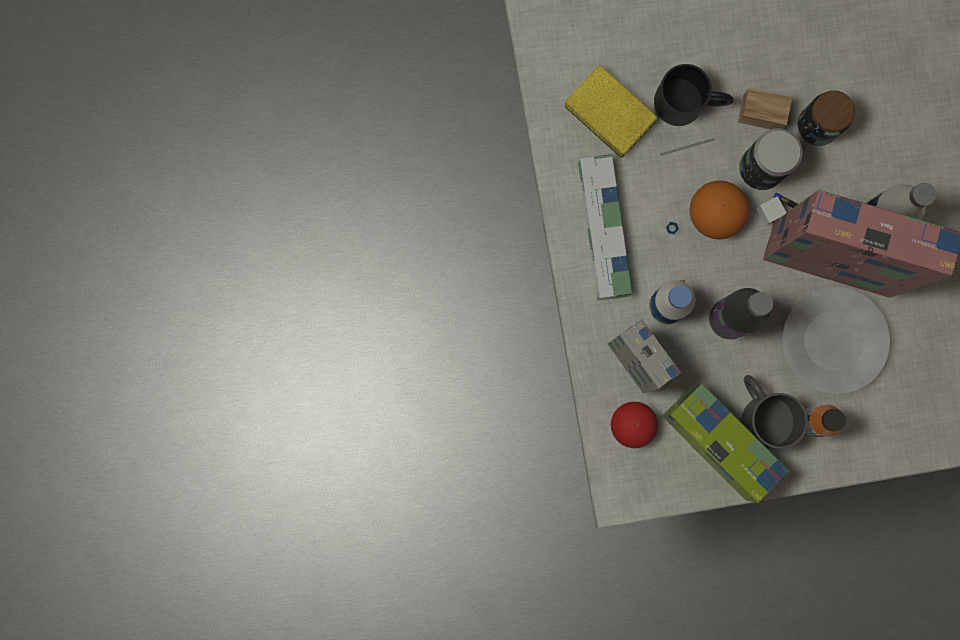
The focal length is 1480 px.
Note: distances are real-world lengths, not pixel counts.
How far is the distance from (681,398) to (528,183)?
0.908m

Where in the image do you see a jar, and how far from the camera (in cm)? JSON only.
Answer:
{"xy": [826, 118], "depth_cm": 205.3}

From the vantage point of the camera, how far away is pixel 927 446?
6.932ft

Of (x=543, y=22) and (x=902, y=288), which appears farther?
(x=543, y=22)

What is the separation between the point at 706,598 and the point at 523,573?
35.3 cm

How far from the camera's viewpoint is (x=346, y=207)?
288.5 centimetres

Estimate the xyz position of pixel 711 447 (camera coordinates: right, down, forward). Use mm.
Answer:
(315, 174, 2017)

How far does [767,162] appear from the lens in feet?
6.634

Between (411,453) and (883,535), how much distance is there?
919 millimetres

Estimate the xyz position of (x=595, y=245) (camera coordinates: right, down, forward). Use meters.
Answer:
(0.163, -0.105, 2.093)

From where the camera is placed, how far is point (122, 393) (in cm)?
285.2

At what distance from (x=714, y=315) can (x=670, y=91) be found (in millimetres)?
337

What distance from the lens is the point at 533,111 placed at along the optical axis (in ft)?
7.054

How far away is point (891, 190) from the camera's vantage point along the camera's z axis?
6.543 ft

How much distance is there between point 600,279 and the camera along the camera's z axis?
2089 millimetres

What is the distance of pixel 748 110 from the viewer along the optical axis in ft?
6.906

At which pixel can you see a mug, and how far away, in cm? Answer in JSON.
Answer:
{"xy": [686, 95], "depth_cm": 214.9}

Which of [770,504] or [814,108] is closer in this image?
[814,108]
